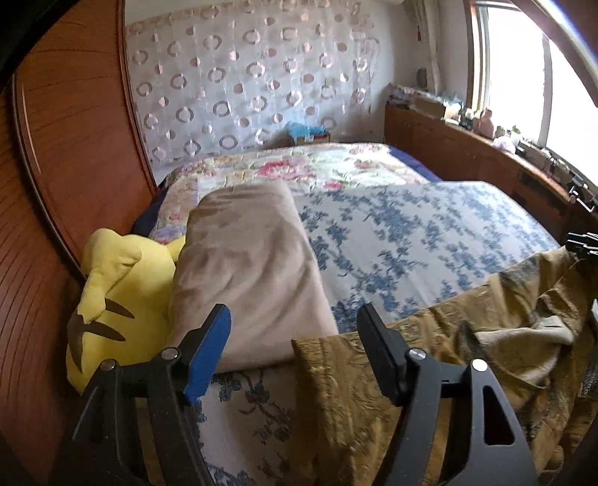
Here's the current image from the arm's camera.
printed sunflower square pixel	printed sunflower square not visible
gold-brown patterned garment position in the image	x=467, y=344
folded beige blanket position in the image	x=246, y=268
